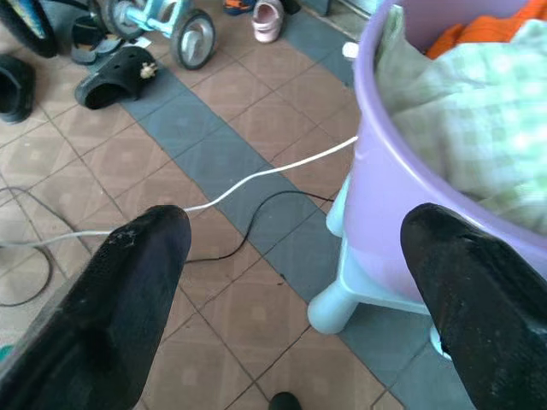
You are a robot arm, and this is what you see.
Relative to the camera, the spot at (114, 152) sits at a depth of 38.6 in.
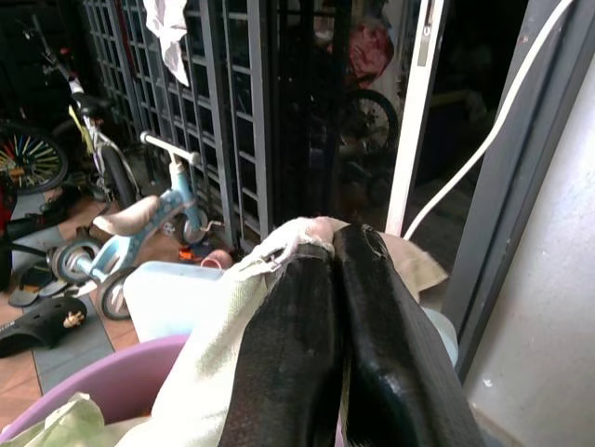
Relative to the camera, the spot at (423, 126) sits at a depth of 32.9 in.
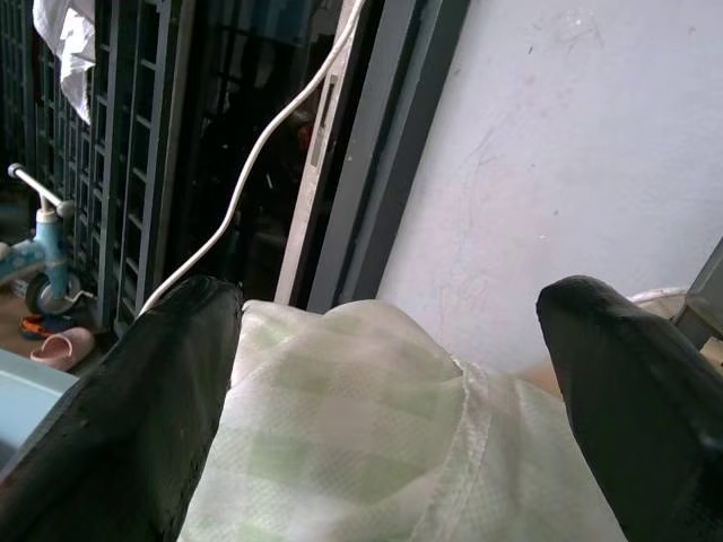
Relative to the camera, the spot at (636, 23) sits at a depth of 17.9 in.
